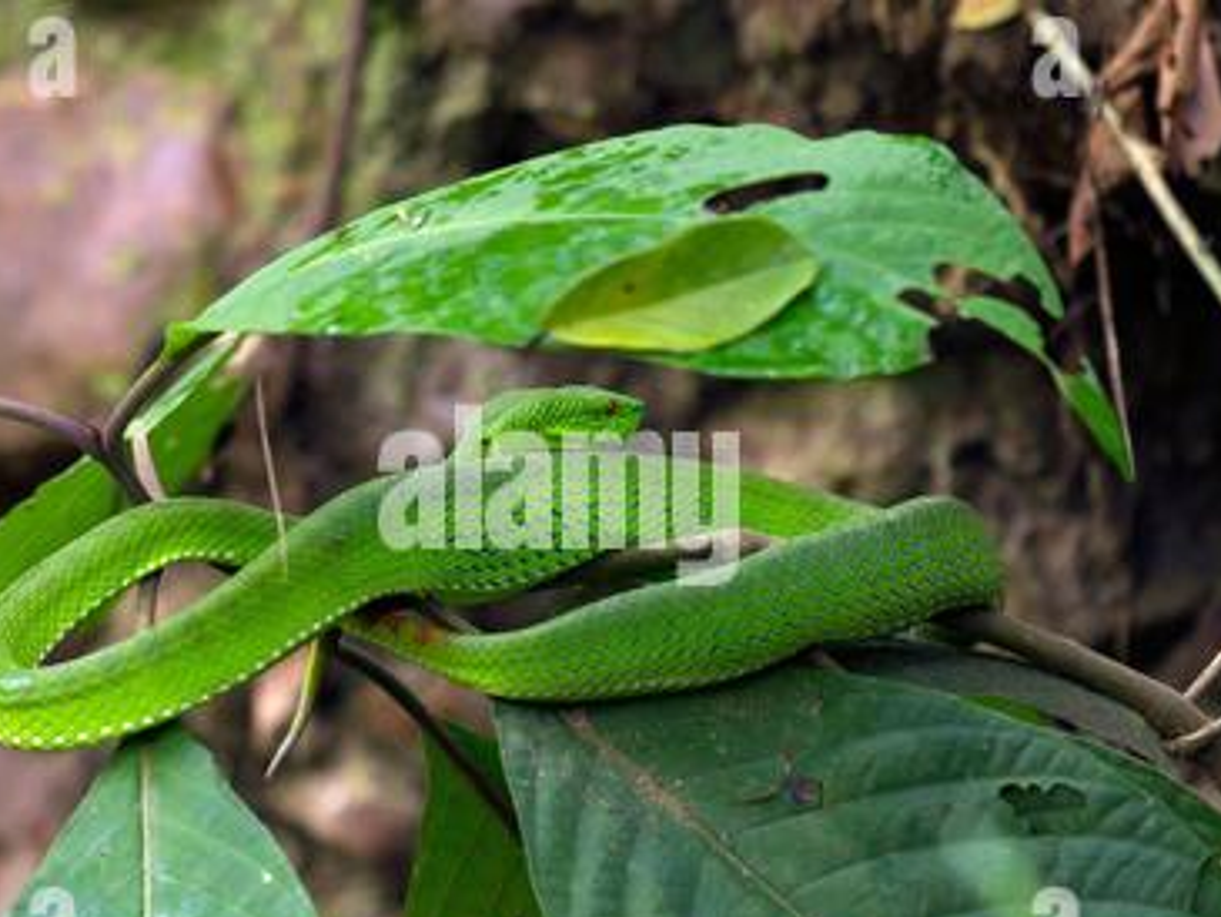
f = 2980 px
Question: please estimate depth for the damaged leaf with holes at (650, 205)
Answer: Roughly 60.6 cm.

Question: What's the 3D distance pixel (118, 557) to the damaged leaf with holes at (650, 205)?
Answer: Roughly 16.9 cm.

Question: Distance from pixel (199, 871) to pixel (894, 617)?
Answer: Roughly 17.2 cm.

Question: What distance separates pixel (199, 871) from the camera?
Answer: Roughly 61.6 cm.

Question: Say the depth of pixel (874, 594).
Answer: Roughly 67.8 cm.

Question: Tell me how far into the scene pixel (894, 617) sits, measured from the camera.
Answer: Roughly 68.1 cm.

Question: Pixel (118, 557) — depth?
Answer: Roughly 69.8 cm.

